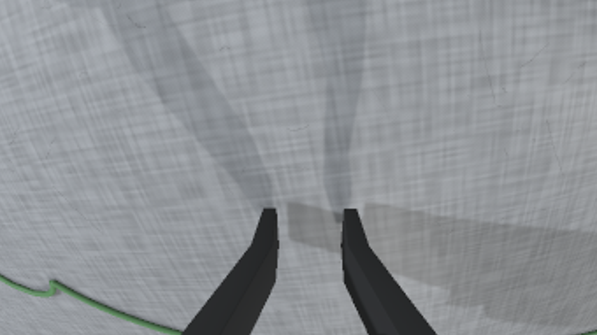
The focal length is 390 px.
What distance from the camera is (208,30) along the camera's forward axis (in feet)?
0.31

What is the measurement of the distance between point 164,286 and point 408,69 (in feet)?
0.43

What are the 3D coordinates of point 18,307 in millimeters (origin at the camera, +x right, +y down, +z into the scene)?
(-176, 94, 192)

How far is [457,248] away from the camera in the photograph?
0.14 meters

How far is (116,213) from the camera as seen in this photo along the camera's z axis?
0.13 meters

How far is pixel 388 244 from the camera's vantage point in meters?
0.14

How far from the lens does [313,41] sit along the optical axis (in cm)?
9.6

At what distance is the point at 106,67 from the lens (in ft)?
0.33

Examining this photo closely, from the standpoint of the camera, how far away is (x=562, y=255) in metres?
0.14

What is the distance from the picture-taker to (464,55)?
3.76 inches

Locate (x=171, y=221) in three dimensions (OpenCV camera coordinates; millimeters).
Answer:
(-46, 20, 135)

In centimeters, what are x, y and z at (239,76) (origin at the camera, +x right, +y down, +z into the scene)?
(-1.6, -2.4, 10.2)

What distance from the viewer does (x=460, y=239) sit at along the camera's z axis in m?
0.14
